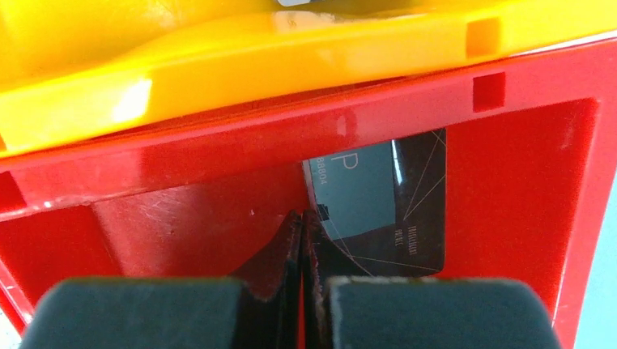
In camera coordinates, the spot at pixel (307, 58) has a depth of 0.06 metres.
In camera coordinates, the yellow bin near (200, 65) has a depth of 0.06 metres.
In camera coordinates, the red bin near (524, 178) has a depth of 0.10 metres.
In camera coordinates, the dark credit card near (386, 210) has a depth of 0.14 metres.
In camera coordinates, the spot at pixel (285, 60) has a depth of 0.06 metres.
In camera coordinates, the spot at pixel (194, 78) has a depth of 0.06 metres.
